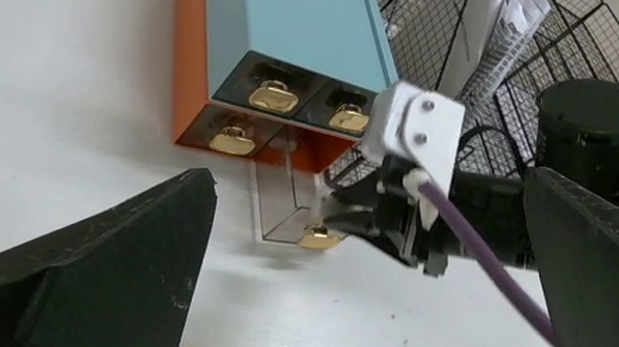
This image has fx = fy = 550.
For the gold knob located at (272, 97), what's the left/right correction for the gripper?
left by 8.6 cm
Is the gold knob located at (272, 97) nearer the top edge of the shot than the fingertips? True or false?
true
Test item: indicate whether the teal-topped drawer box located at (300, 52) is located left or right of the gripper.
left
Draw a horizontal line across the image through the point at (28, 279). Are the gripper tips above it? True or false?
true
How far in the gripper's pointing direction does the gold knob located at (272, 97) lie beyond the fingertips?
21.5 cm
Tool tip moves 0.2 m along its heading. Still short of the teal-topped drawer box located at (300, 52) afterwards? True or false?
true
